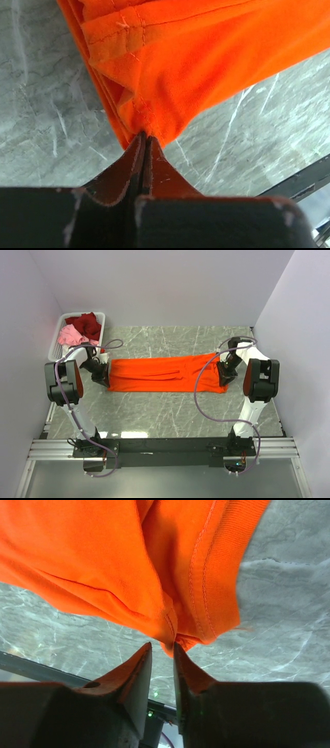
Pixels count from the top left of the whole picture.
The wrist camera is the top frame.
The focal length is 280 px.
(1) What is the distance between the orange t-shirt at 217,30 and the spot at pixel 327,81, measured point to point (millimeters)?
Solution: 159 mm
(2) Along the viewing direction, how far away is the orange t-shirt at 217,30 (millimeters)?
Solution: 141 mm
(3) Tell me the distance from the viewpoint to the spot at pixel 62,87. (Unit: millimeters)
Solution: 130 mm
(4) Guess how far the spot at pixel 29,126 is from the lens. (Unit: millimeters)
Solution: 137 mm
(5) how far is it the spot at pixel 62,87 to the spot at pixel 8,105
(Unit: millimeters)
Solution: 25 mm
